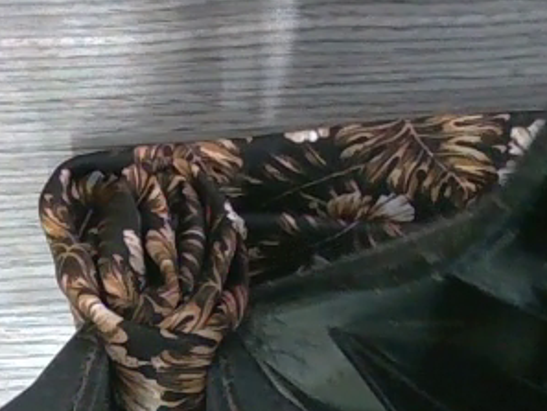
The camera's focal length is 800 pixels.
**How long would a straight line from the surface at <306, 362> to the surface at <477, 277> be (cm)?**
5.9 centimeters

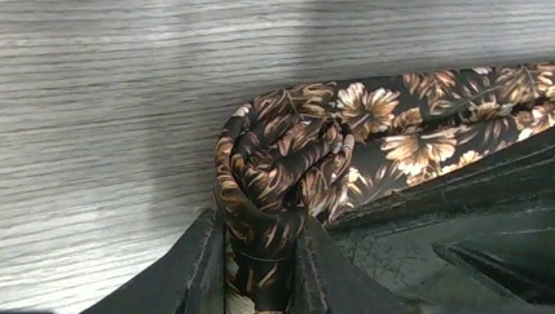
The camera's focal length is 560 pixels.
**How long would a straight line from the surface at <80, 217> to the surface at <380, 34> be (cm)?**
10.5 centimeters

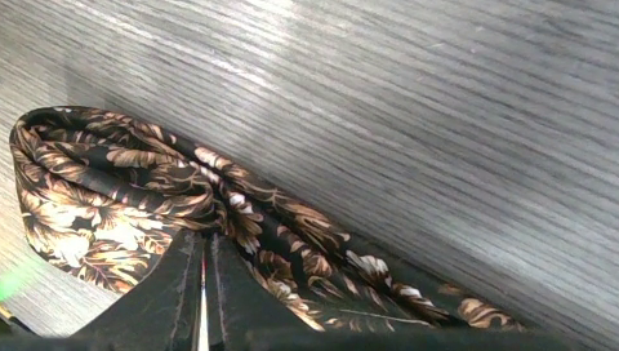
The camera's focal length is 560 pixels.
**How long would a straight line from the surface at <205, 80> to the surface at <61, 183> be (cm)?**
4.5 centimeters

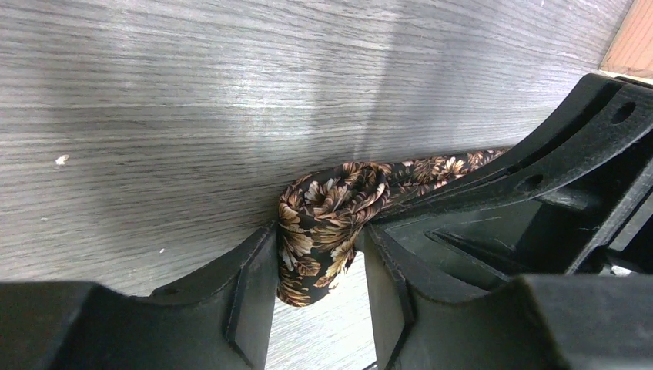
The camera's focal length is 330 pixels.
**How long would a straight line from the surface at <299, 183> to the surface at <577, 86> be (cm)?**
12.1 centimeters

